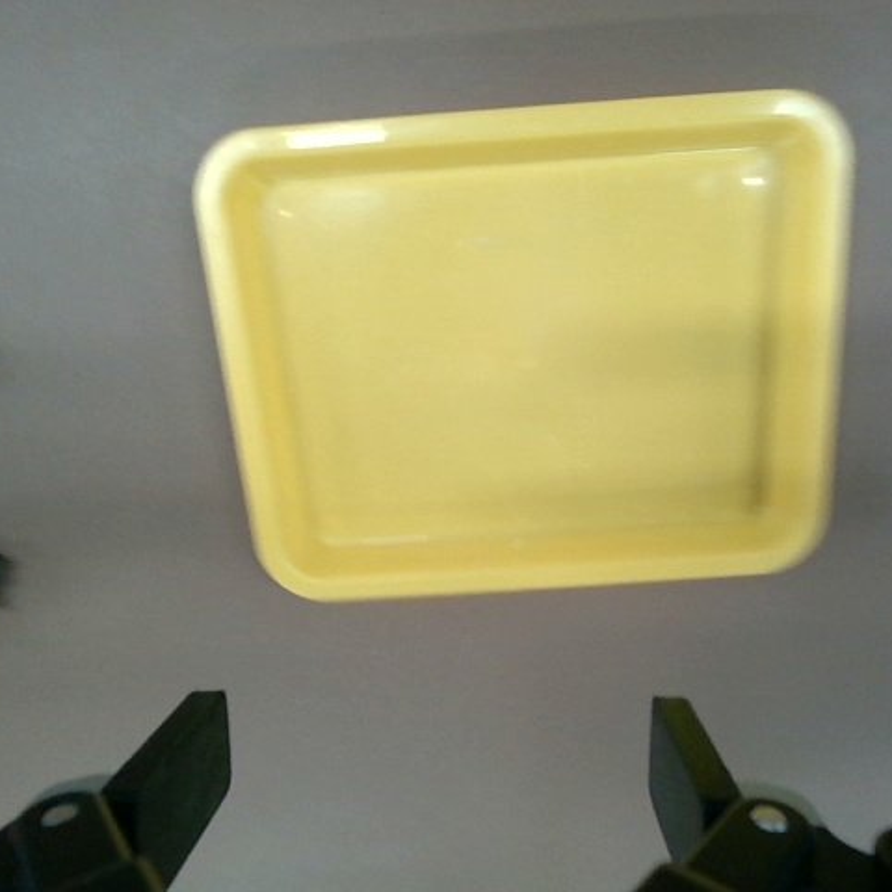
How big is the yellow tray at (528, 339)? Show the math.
Actual size ≈ 33.8 cm
Edge pixels: (226, 368), (839, 326)
Apparent size = √((839 − 226)² + (368 − 326)²) = 614 px
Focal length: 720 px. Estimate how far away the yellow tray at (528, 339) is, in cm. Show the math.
Depth = focal length × actual size ÷ apparent size = 720 × 33.8 ÷ 614 = 39.6 cm
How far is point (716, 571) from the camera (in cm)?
43.4
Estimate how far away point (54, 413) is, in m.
0.43
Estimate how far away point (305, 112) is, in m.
0.38
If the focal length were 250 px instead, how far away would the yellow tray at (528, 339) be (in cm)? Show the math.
Depth = focal length × actual size ÷ apparent size = 250 × 33.8 ÷ 614 = 13.8 cm
